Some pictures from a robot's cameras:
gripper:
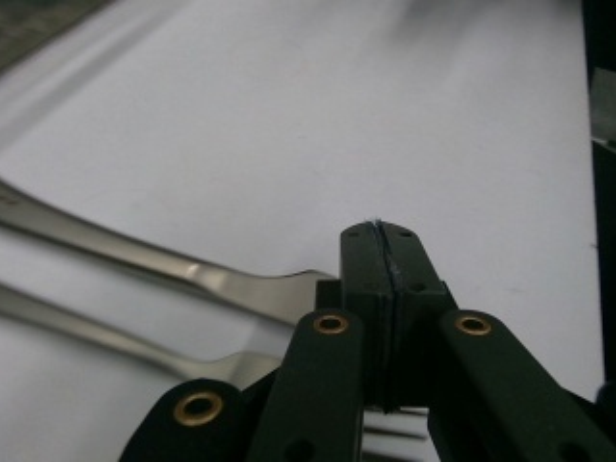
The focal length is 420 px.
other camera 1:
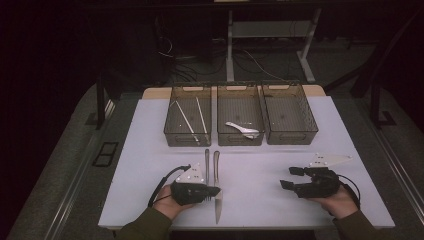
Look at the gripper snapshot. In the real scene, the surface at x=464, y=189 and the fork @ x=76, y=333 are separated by 0.151 m, point to point.
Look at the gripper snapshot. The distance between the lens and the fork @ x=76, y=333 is 0.128 m.
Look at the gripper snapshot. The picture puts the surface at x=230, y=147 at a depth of 0.179 m.
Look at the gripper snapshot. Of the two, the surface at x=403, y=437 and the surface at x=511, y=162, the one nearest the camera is the surface at x=403, y=437.
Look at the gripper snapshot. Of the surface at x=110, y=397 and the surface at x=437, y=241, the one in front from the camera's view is the surface at x=110, y=397.
